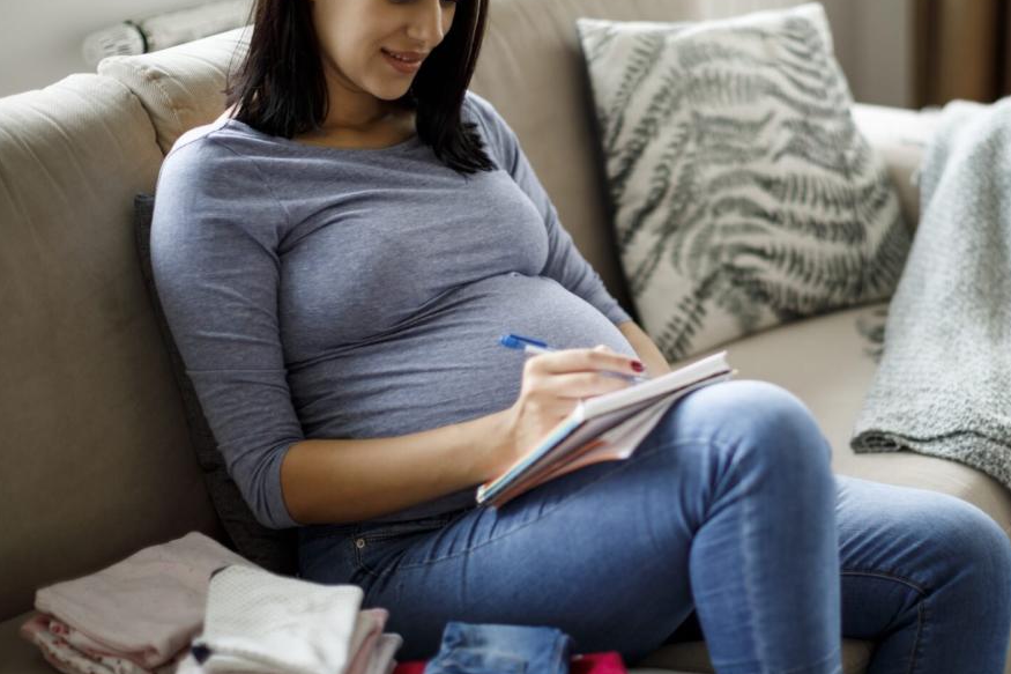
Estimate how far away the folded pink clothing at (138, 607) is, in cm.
132.7
